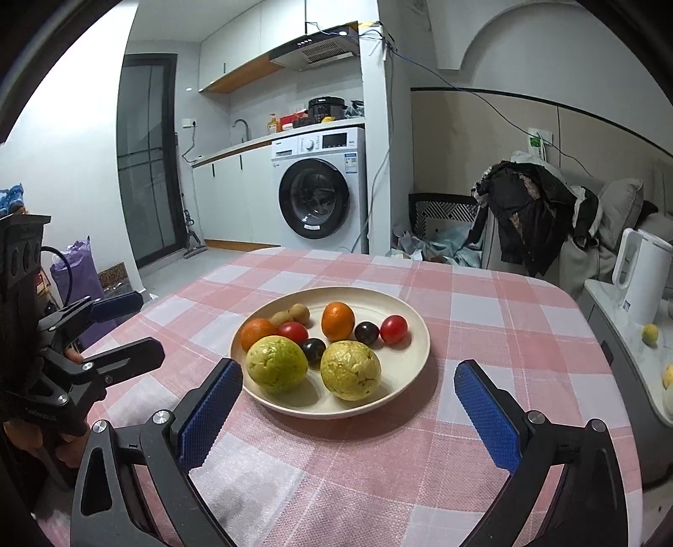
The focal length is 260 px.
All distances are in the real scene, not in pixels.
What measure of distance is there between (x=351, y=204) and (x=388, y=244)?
0.31 metres

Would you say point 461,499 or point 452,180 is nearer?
point 461,499

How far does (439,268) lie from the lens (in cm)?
44.3

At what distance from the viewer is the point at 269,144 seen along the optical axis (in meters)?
1.56

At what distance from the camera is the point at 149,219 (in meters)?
1.83

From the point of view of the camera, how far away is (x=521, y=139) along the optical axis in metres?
1.19

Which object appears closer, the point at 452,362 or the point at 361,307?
the point at 452,362

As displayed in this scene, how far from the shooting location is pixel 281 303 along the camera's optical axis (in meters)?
0.32

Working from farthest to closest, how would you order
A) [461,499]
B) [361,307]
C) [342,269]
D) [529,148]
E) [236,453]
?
1. [529,148]
2. [342,269]
3. [361,307]
4. [236,453]
5. [461,499]

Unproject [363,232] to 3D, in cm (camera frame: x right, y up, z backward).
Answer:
(9.1, 33.4, -143.0)

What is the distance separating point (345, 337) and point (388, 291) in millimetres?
139

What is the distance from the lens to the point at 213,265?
1918mm

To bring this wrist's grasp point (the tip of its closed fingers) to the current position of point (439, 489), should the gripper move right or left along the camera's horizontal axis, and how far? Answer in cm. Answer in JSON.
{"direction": "right", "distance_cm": 6.0}

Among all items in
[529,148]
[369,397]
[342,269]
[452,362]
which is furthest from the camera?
[529,148]

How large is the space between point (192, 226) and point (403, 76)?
7.631 feet

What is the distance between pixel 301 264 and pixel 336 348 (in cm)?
32.7

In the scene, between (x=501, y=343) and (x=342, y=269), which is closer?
(x=501, y=343)

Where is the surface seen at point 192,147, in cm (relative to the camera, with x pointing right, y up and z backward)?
(-158.2, 147.5, -196.3)

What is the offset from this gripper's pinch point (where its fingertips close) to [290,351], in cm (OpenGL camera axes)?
(-4.6, -1.1, -6.7)

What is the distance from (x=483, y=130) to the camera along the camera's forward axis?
1297 millimetres

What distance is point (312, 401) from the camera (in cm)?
20.3

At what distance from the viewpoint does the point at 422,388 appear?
0.21 m

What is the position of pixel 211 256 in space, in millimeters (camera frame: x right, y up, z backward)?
(-1250, 324, -2127)

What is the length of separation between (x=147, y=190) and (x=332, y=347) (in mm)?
2589

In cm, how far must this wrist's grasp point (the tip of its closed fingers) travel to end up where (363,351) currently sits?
6.3

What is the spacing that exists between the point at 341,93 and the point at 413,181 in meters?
0.98

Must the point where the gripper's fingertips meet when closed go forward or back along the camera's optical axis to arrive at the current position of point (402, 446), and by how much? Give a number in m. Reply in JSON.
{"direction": "forward", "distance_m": 0.033}
